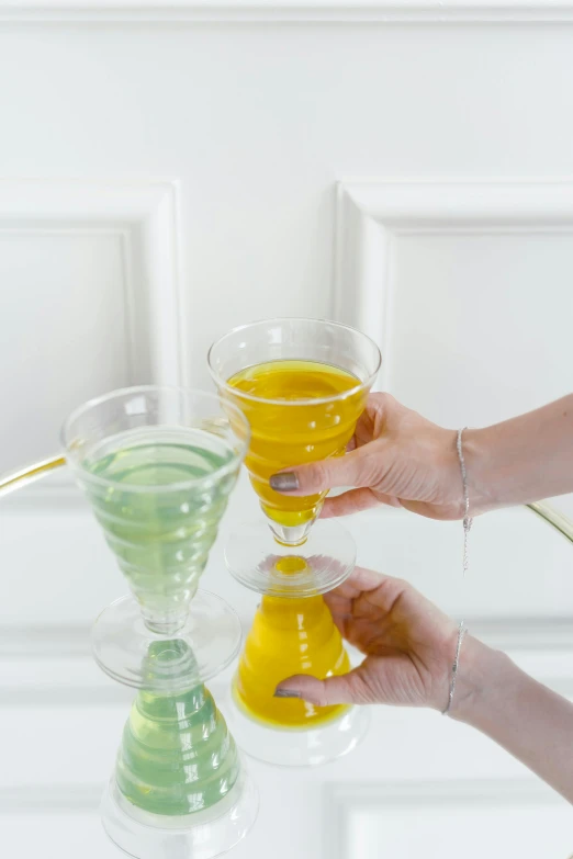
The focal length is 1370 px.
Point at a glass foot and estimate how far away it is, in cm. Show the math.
Position in the image: (189, 641)
Endpoints: (92, 648), (240, 636)
Apparent size = √((240 − 92)² + (648 − 636)²) = 148 px
Physical size ≈ 7.5 cm
Distance = focal length × physical size ÷ apparent size = 1370 × 7.5 ÷ 148 = 69.4 cm
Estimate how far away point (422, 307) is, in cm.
88.1
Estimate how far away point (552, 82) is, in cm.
82.0
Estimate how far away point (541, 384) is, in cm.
92.1
